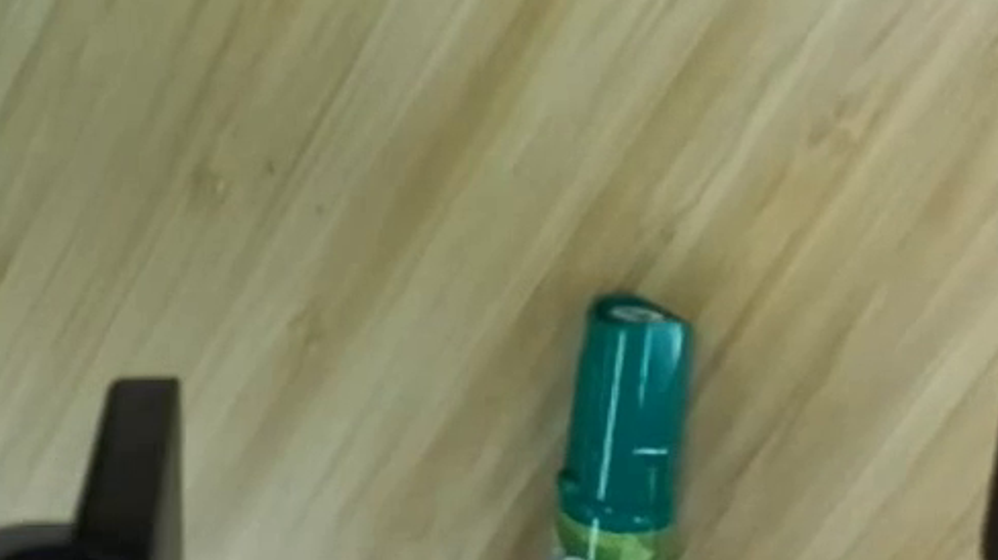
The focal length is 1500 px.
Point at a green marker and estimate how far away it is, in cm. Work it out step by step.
Position in the image: (630, 395)
Edges: (558, 532), (674, 555)
Span in the image = √((674 - 558)² + (555 - 532)²) = 118 px
Actual span ≈ 1.9 cm
Distance from the camera = focal length × actual span / span in the image = 1500 × 1.9 / 118 = 24.2 cm
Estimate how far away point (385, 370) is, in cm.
25.9
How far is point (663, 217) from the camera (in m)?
0.247
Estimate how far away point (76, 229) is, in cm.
25.8
